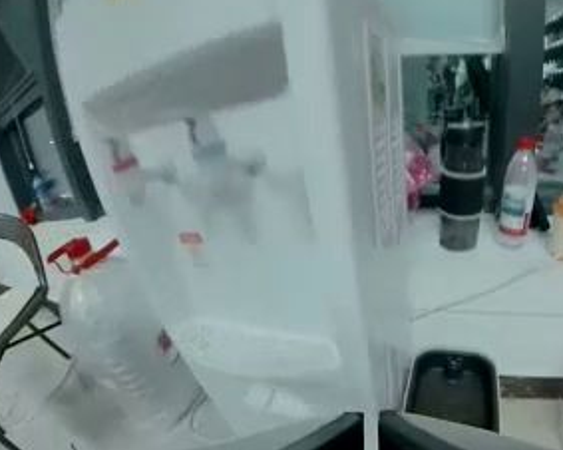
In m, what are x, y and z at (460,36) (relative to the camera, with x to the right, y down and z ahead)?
(0.393, -0.475, 0.586)

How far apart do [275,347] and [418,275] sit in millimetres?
341

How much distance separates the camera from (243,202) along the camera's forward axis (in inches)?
11.45

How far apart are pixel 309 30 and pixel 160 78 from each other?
0.139 m

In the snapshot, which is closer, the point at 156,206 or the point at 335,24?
the point at 335,24

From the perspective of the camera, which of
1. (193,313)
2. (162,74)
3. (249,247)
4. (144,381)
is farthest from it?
(144,381)

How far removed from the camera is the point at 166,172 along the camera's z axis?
0.320 metres

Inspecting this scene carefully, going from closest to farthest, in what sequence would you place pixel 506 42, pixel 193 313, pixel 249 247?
pixel 249 247 → pixel 193 313 → pixel 506 42

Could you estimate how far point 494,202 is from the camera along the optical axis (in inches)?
23.31

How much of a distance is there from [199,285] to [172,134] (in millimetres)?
179

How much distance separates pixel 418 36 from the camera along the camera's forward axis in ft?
2.078

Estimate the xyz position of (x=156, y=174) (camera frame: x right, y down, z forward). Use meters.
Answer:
(-0.133, -0.054, 0.328)

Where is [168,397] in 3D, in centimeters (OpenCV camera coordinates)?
(-33.4, 45.1, 76.9)

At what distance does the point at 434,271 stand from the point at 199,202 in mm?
443

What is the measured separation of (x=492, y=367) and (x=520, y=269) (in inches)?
8.06

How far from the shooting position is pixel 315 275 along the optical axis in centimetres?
28.7

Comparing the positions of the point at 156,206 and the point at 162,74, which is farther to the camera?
the point at 156,206

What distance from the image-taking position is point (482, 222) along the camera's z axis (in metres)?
0.589

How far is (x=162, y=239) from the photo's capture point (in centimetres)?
36.8

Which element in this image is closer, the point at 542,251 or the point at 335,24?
the point at 335,24

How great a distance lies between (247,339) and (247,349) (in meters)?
0.014

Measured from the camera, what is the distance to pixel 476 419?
1.365 feet

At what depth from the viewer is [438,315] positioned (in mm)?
525
